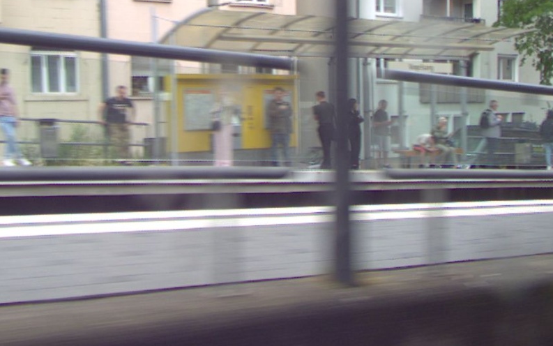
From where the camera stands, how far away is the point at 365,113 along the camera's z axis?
3.03 metres

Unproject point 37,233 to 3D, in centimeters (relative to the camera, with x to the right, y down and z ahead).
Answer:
(-118, 29, 326)

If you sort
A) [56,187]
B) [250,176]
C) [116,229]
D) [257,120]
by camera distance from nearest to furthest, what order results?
[116,229]
[56,187]
[250,176]
[257,120]

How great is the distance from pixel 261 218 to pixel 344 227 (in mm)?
1348

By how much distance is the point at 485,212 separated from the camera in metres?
5.38

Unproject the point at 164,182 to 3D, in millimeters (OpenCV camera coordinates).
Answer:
(-2008, 164, 11980)

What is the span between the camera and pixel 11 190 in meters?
10.9

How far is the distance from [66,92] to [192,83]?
9.66m

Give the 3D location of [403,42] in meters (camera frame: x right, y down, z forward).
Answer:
(3.18, -3.24, 18.29)

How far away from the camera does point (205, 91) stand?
47.1ft

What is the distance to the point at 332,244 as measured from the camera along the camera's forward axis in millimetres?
2891

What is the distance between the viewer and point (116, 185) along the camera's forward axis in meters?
12.1

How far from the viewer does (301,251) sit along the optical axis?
332cm

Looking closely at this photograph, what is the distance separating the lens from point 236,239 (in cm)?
325

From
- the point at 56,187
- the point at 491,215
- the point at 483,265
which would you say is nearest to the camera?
the point at 483,265

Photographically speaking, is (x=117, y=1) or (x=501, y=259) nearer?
(x=501, y=259)

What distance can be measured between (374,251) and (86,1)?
21074 mm

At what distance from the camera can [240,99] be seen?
49.1 ft

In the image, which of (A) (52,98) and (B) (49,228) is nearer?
(B) (49,228)

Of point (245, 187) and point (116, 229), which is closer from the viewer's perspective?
point (116, 229)

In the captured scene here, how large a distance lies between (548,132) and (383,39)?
735cm

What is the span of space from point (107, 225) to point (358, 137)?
1480mm

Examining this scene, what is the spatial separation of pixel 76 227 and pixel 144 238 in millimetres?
445
